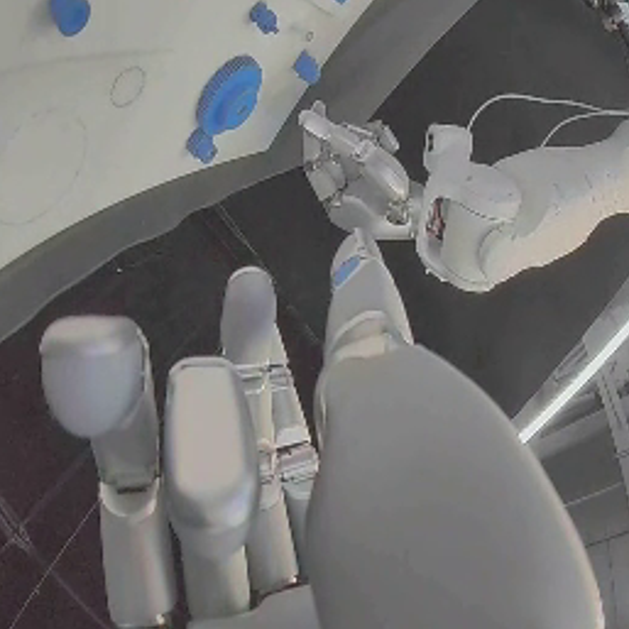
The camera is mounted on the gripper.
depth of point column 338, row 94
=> Point column 338, row 94 lies at roughly 0.482 meters from the camera.
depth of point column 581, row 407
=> Point column 581, row 407 lies at roughly 2.327 meters from the camera.
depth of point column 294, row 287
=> Point column 294, row 287 lies at roughly 1.171 meters from the camera.
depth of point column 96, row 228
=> Point column 96, row 228 lies at roughly 0.244 meters from the camera.
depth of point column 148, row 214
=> Point column 148, row 214 lies at roughly 0.305 meters from the camera.
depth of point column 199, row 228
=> Point column 199, row 228 lies at roughly 0.992 meters from the camera.
